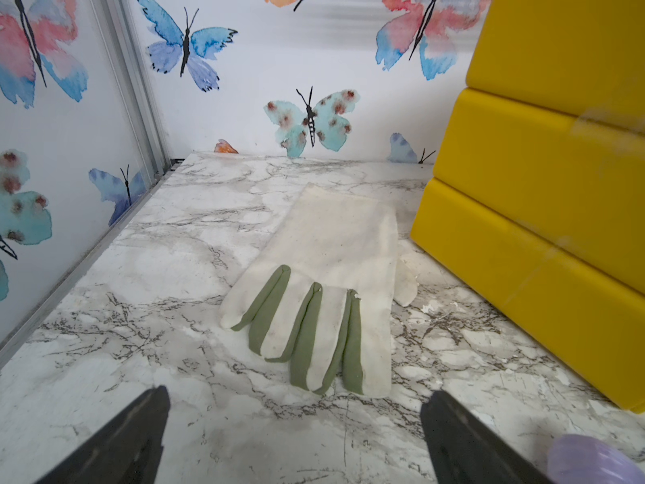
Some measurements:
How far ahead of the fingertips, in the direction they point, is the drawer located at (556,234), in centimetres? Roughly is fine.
12 centimetres
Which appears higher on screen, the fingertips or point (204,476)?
the fingertips
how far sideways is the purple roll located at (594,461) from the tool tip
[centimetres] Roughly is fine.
right by 16 centimetres
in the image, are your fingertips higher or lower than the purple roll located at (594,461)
higher
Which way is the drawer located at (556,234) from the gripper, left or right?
right
